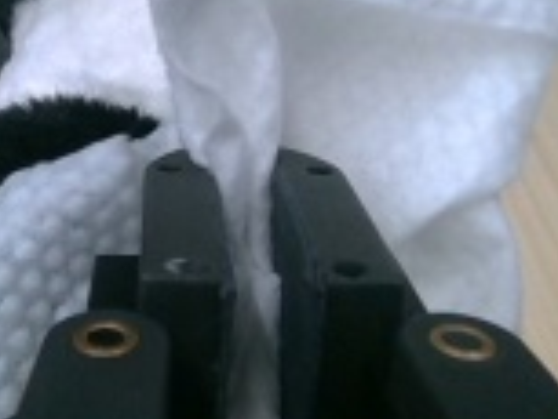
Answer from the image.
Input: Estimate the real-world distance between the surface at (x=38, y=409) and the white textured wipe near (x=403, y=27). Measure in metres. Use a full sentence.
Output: distance from the surface at (x=38, y=409) to the white textured wipe near (x=403, y=27) is roughly 0.075 metres
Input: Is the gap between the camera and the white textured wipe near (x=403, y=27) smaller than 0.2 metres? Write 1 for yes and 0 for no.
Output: 1
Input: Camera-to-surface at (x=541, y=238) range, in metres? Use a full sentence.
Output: Measured from the camera, the surface at (x=541, y=238) is 0.364 metres away.
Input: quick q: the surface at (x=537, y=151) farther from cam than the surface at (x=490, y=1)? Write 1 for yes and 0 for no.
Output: 1
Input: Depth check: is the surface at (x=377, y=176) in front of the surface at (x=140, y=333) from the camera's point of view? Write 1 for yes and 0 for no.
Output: 0
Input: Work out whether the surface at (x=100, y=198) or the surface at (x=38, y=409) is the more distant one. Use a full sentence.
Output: Between the surface at (x=38, y=409) and the surface at (x=100, y=198), the one that lies farther from the camera is the surface at (x=100, y=198).
